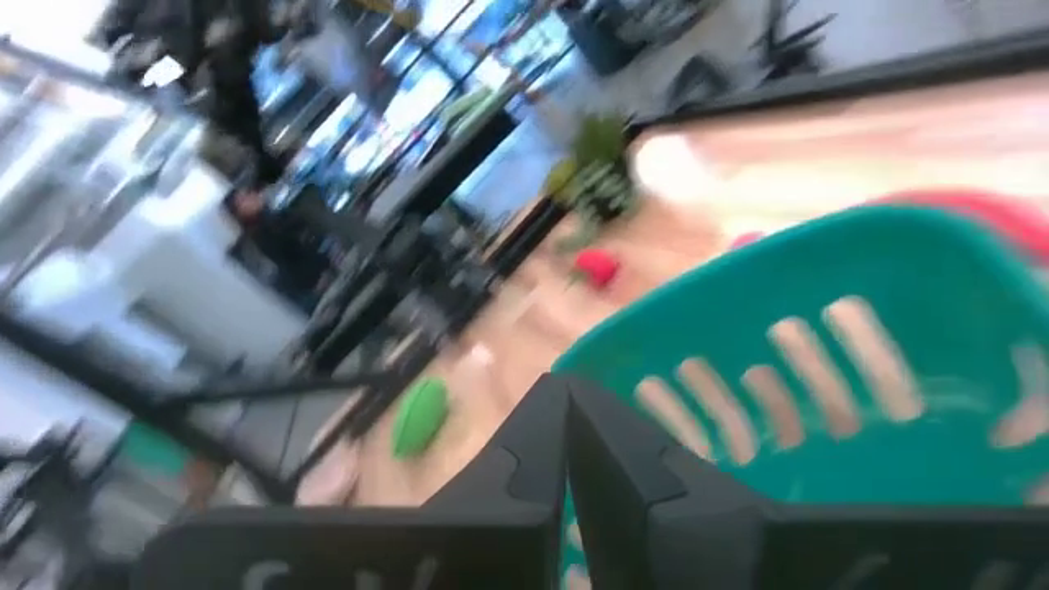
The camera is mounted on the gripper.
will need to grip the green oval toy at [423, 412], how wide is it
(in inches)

Around 1.9 inches

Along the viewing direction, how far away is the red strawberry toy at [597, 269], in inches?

Around 20.9 inches

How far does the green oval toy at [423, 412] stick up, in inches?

Around 1.5 inches

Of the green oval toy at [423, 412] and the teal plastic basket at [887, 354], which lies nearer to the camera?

The teal plastic basket

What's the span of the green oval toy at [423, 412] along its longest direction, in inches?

Around 3.4 inches

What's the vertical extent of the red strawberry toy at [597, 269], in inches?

Around 1.0 inches

